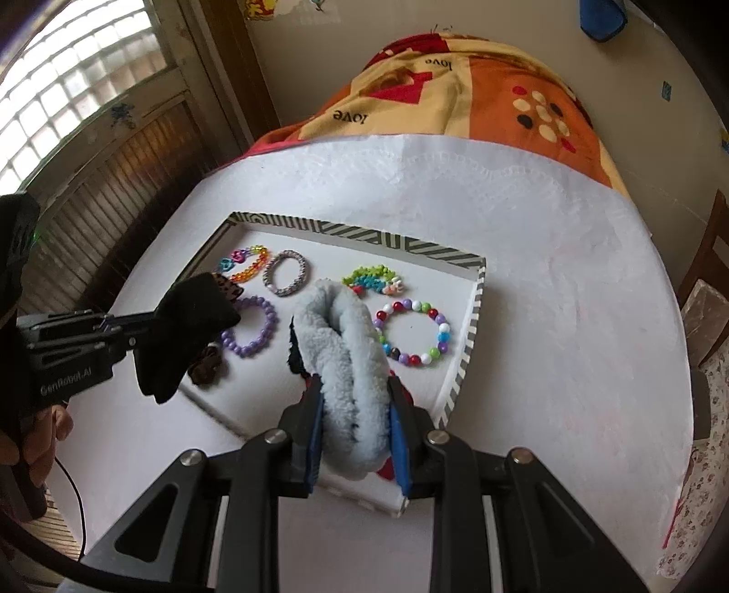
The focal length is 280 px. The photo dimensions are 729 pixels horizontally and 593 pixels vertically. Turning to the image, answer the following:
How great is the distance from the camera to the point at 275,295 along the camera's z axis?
0.297 metres

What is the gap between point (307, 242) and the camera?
33.1 cm

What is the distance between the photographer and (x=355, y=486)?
0.184 metres

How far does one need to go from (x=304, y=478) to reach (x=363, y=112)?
458 mm

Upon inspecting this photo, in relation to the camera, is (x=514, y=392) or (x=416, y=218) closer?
(x=514, y=392)

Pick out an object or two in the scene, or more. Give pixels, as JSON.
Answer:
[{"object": "pale blue fluffy band", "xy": [342, 347]}]

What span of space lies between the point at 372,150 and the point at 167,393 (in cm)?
35.9

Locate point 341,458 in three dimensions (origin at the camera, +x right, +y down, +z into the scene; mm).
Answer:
(-4, 53, 90)

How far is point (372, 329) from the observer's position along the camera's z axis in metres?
0.113

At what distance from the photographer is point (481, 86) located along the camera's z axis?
0.322 meters

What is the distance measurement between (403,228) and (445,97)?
240 mm

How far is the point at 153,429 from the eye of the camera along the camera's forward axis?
0.234 meters

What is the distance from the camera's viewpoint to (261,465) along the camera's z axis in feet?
0.206

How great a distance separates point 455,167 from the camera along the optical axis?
28.9 cm

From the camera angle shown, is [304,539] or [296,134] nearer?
[304,539]

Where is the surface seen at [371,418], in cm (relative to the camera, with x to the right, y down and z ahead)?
(0.7, 3.7, 9.3)

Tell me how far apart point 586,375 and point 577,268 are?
0.122 m

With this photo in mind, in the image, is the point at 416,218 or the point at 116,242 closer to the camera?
the point at 416,218
